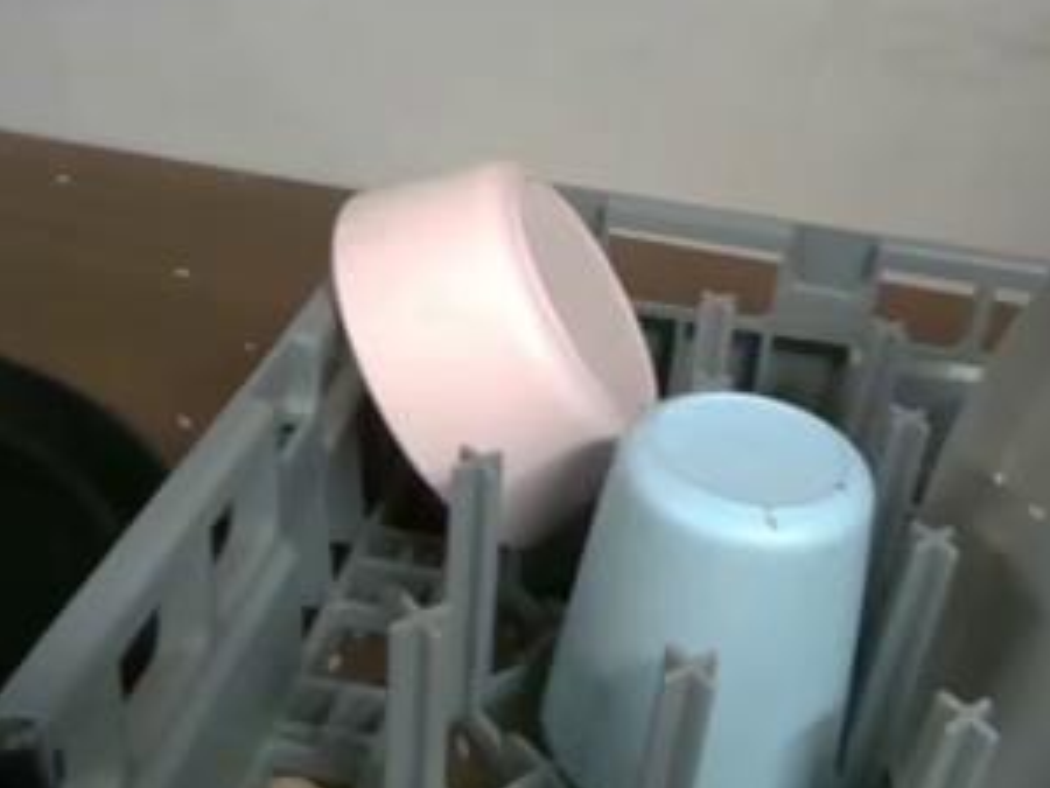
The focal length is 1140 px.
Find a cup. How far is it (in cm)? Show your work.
Pixel: (722, 569)
Edges: (576, 585), (856, 646)
Size in pixels = √((856 − 576)² + (646 − 585)²) = 287 px
True size ≈ 6.3 cm
Distance = focal length × true size / size in pixels = 1140 × 6.3 / 287 = 25.0 cm
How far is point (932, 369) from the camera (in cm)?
40.5
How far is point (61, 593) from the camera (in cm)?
33.1
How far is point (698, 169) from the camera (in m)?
0.608
